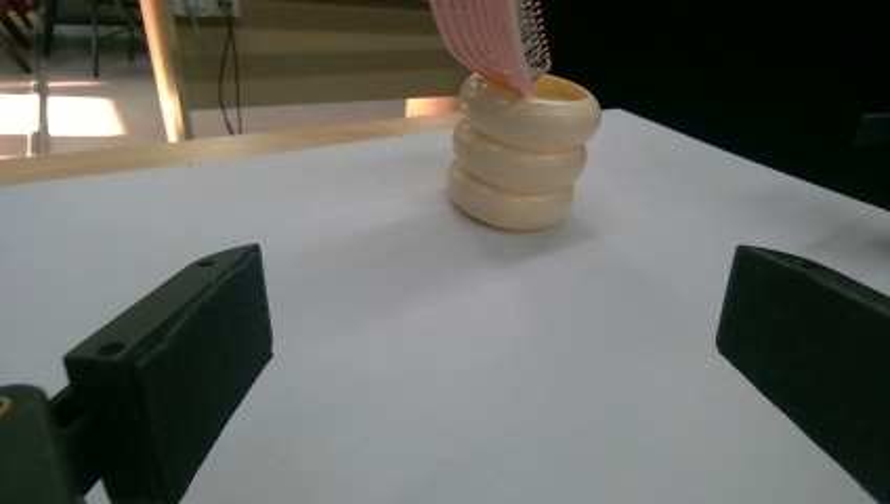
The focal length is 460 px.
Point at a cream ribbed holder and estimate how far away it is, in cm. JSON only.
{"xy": [523, 133], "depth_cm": 30.0}
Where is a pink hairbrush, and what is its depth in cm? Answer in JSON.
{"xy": [490, 28], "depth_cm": 26.6}
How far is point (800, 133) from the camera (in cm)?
102.3
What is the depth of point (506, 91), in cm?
30.1
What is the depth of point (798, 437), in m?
0.223
